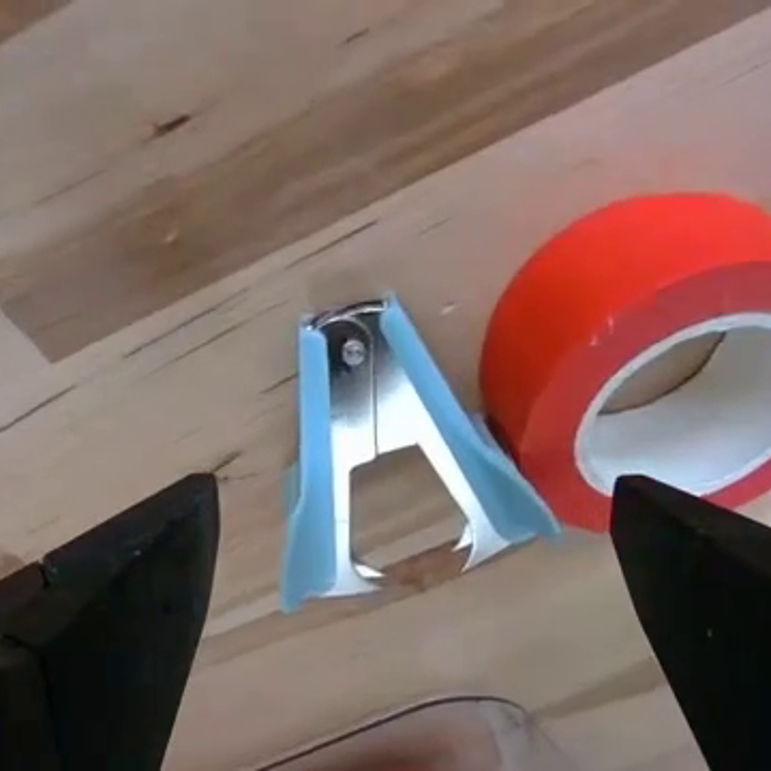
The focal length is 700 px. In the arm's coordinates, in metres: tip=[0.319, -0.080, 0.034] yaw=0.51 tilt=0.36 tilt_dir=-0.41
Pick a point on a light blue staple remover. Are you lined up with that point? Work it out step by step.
Light blue staple remover: pixel (378, 403)
Going straight down, the gripper lands at: (378, 422)
Gap right in the image ≈ 0.001 m
Gap up in the image ≈ 0.003 m
Image right, in the arm's axes = (cos(yaw), sin(yaw)) = (cos(0.51), sin(0.51)) = (0.873, 0.488)
Image up, in the arm's axes = (-sin(yaw), cos(yaw)) = (-0.488, 0.873)
Move = gap right × image right + gap up × image up = 0.001 × (0.873, 0.488) + 0.003 × (-0.488, 0.873) = (-0.001, 0.003) m
Target = tip + move = (0.319, -0.080) + (-0.001, 0.003) = (0.318, -0.077) m
Length of the move = √((-0.001)² + 0.003²) = 0.003 m
Lined up (within 0.02 m)? 0.003 < 0.02, so yes
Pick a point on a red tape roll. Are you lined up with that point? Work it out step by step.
Red tape roll: pixel (677, 268)
Going straight down, the gripper lands at: (378, 422)
Gap right in the image ≈ 0.042 m
Gap up in the image ≈ 0.034 m
Image right, in the arm's axes = (cos(yaw), sin(yaw)) = (cos(0.51), sin(0.51)) = (0.873, 0.488)
Image up, in the arm's axes = (-sin(yaw), cos(yaw)) = (-0.488, 0.873)
Move = gap right × image right + gap up × image up = 0.042 × (0.873, 0.488) + 0.034 × (-0.488, 0.873) = (0.020, 0.050) m
Target = tip + move = (0.319, -0.080) + (0.020, 0.050) = (0.339, -0.030) m
Length of the move = √(0.020² + 0.050²) = 0.054 m
Lined up (within 0.02 m)? 0.054 ≥ 0.02, so no
